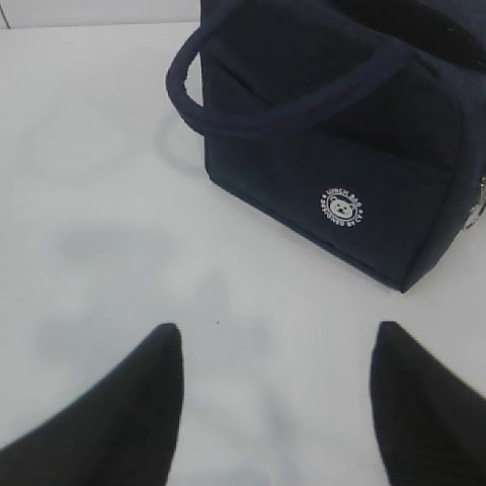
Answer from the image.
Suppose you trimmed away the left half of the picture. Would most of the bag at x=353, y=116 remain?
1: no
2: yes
2: yes
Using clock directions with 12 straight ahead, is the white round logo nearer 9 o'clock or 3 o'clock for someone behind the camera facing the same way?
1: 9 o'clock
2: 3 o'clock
2: 3 o'clock
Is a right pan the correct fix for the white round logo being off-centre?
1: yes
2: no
1: yes
